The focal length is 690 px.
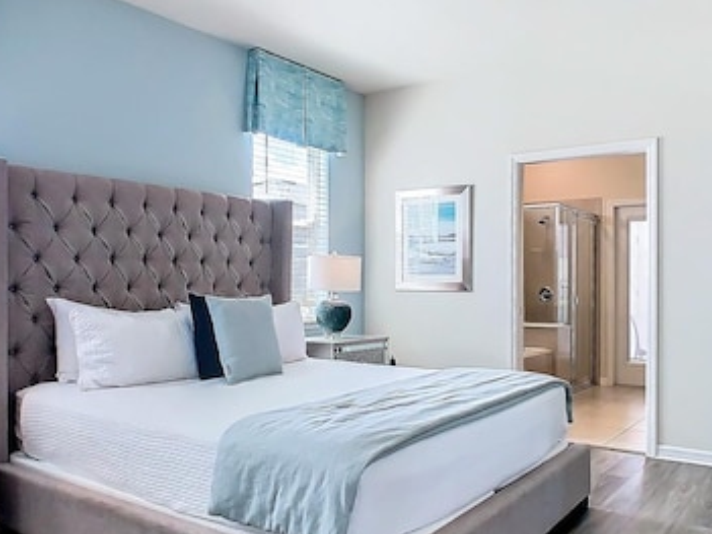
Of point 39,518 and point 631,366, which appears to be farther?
point 631,366

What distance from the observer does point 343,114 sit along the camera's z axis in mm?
5509

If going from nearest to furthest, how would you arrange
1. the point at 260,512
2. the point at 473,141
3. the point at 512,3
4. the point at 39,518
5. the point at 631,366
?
the point at 260,512, the point at 39,518, the point at 512,3, the point at 473,141, the point at 631,366

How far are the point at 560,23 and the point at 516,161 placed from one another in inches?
43.5

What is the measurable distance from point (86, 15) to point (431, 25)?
202 cm

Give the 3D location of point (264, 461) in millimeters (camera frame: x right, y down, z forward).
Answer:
(-276, 583, 2025)

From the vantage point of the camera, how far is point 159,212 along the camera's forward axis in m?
3.83

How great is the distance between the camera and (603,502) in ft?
12.1

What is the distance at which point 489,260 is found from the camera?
532 cm

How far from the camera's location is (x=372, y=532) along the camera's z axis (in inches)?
74.8

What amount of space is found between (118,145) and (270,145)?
139 centimetres

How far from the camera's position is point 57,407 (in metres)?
2.73

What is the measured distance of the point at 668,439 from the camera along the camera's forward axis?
15.1 feet

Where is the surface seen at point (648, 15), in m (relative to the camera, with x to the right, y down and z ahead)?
(1.69, -1.47, 4.26)

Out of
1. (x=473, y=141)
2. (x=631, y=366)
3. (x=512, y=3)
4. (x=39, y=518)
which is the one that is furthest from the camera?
(x=631, y=366)

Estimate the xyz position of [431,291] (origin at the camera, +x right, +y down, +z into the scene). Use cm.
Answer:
(58, 20, 559)

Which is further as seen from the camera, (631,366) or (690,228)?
(631,366)

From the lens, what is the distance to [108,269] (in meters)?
3.53

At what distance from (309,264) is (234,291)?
0.65 metres

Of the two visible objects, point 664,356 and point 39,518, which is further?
point 664,356

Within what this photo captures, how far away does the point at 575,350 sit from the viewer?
732cm

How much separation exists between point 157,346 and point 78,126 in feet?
4.25

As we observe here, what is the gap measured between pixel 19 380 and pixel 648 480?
11.4 ft
